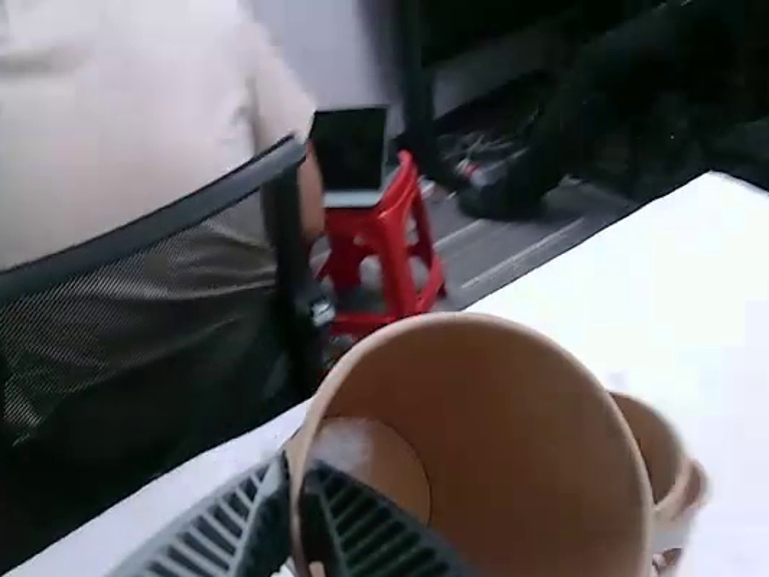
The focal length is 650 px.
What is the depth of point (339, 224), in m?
1.473
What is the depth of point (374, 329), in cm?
160.2
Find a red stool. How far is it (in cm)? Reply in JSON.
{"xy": [359, 234], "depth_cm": 147.4}
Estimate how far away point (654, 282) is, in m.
0.602
